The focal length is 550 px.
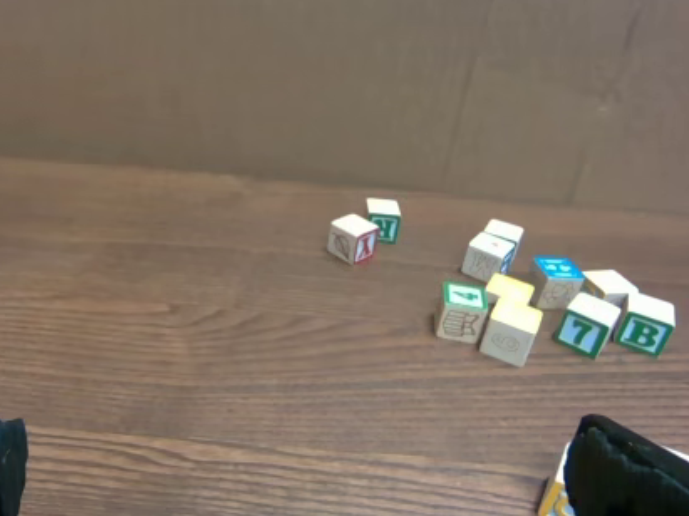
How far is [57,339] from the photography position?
34.0cm

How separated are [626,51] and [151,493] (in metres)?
0.581

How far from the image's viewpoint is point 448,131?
605 mm

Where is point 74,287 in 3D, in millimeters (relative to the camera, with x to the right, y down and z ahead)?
(-204, 22, 390)

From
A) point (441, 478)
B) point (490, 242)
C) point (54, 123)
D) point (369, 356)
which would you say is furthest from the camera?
point (54, 123)

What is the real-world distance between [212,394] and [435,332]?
172 millimetres

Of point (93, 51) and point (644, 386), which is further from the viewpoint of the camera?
point (93, 51)

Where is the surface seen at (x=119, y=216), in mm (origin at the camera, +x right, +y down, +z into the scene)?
(-212, -39, 492)

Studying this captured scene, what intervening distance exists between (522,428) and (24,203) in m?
0.465

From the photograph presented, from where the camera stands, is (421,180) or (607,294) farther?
(421,180)

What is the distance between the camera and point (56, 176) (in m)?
0.549

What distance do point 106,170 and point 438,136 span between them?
1.206ft

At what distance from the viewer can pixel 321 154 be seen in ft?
2.011

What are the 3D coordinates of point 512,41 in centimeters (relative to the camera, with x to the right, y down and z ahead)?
(16.4, -21.5, 56.0)

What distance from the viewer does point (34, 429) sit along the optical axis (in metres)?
0.277

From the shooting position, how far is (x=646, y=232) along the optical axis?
0.616 meters

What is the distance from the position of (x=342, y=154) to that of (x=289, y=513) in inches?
16.72

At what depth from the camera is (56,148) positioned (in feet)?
1.961

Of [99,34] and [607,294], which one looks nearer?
[607,294]

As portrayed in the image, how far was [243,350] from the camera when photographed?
1.180 feet

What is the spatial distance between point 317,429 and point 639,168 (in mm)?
505

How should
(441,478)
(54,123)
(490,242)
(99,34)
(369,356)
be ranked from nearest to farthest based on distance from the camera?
(441,478)
(369,356)
(490,242)
(99,34)
(54,123)

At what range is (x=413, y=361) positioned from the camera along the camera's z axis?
37.9 cm
